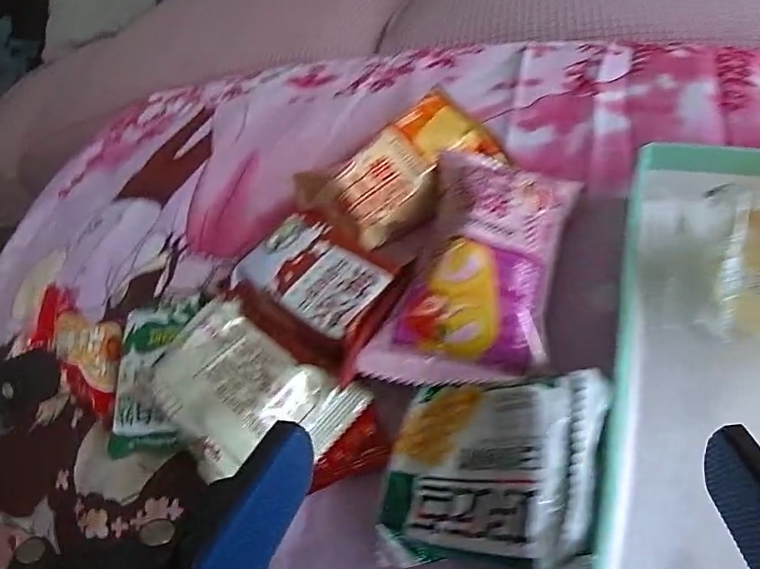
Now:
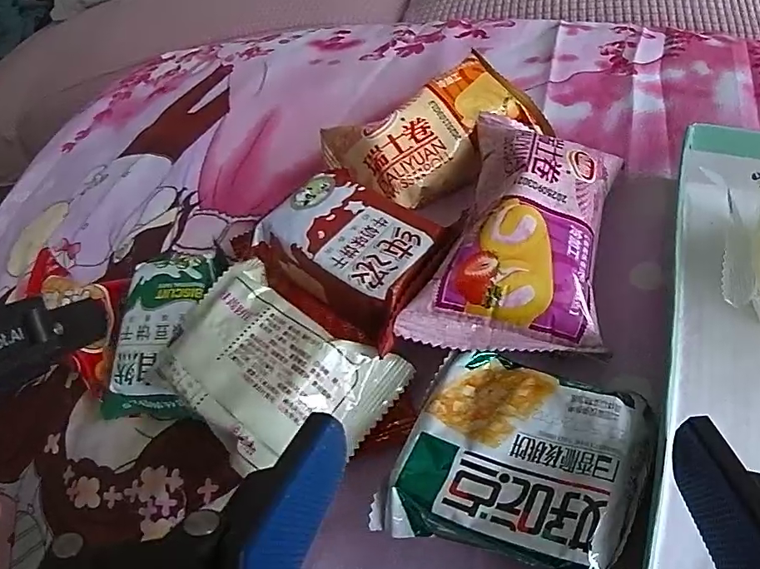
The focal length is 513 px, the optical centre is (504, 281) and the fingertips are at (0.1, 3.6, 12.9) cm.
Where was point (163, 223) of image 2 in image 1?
[155, 268]
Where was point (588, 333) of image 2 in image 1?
[536, 362]
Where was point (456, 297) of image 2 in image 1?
[410, 334]
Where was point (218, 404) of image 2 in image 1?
[192, 418]
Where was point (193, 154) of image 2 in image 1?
[180, 198]
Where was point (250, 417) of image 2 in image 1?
[220, 430]
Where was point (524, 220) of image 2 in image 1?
[470, 259]
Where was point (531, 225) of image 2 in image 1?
[476, 263]
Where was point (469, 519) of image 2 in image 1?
[432, 536]
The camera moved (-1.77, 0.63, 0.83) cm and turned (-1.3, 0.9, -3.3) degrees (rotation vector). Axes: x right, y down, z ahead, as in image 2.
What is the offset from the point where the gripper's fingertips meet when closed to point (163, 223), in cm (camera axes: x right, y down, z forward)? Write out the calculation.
Same point in image 1: (155, 268)
Lens distortion: too large to triangulate
Depth by eye: about 23.1 cm
Right of the camera: about -18.4 cm
Down from the camera: about -3.1 cm
Offset = (right, down, depth) - fingertips = (-18.4, -3.1, 23.1) - (0.1, 3.6, 12.9) = (-18.5, -6.7, 10.2) cm
Between the fingers? no
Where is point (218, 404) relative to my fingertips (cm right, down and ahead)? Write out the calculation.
Same point in image 1: (192, 418)
Lens distortion: too large to triangulate
Depth by eye: about 13.0 cm
Right of the camera: about -8.4 cm
Down from the camera: about 3.6 cm
Offset = (right, down, depth) - fingertips = (-8.4, 3.6, 13.0) - (0.1, 3.6, 12.9) = (-8.5, 0.0, 0.1) cm
Between the fingers? no
